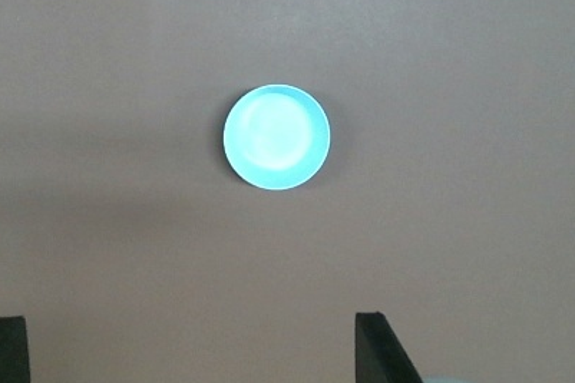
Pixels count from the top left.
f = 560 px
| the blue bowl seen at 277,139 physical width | 124 millimeters. |
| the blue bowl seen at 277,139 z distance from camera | 664 millimeters. |
